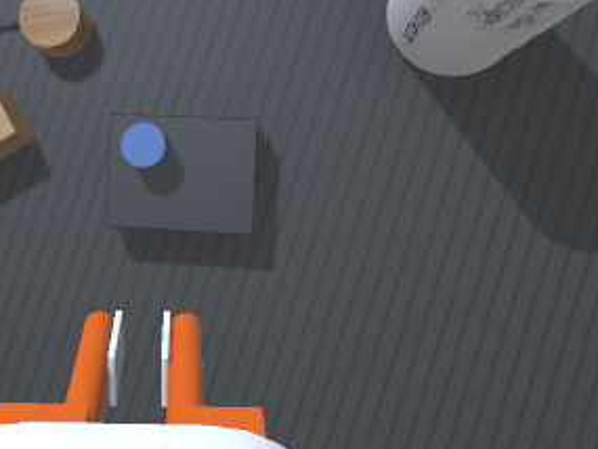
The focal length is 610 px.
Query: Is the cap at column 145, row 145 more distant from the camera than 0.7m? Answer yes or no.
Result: no
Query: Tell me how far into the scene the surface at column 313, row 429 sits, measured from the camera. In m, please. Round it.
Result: roughly 0.33m
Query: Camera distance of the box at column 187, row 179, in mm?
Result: roughly 299mm
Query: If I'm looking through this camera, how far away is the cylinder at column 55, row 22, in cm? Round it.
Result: roughly 30cm
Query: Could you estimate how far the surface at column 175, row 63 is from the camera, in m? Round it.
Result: roughly 0.32m
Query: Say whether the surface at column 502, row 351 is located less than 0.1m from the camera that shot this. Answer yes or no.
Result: no
